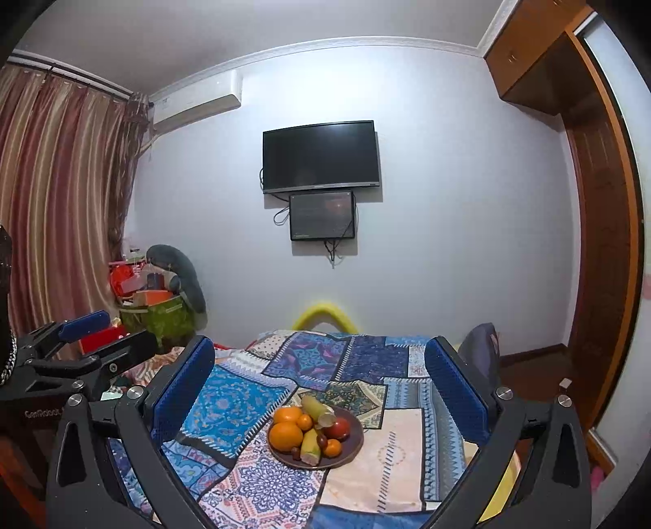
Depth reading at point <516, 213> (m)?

The camera is separated from point <516, 213> by 1.32 m.

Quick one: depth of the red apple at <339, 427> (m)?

The camera's distance to the red apple at <339, 427> comes out to 0.42 m.

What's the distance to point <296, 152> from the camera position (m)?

The distance between the lens and point <296, 152> is 1.46 m.

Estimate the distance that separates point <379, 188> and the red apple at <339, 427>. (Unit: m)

Straight-line distance, point <379, 188> to the red apple at <339, 427>: 1.37 m.

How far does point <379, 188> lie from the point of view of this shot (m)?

From the lens, point <379, 188> is about 1.47 m away.

